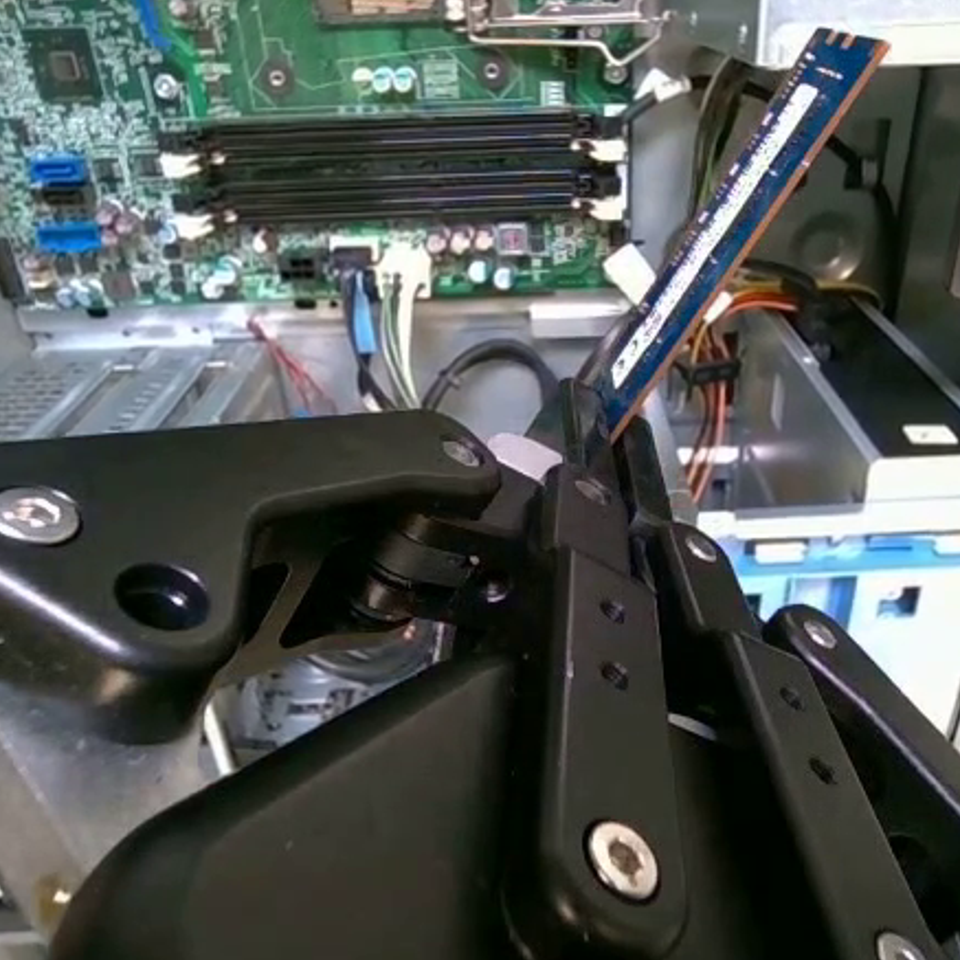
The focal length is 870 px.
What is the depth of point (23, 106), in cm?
30.4
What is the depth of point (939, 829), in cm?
9.3
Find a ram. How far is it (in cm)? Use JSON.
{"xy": [734, 225], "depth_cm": 13.9}
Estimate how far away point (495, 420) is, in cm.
38.5
